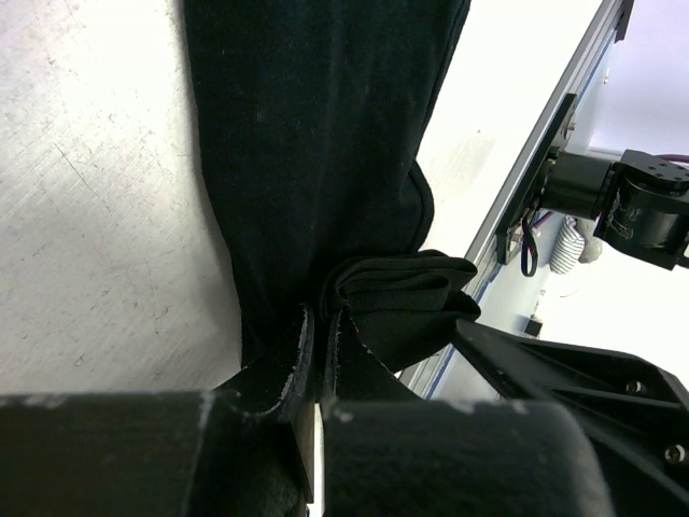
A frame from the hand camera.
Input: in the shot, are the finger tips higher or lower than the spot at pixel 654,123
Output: lower
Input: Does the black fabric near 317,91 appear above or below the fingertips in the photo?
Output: above
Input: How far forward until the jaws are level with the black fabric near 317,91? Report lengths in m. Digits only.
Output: 0.041
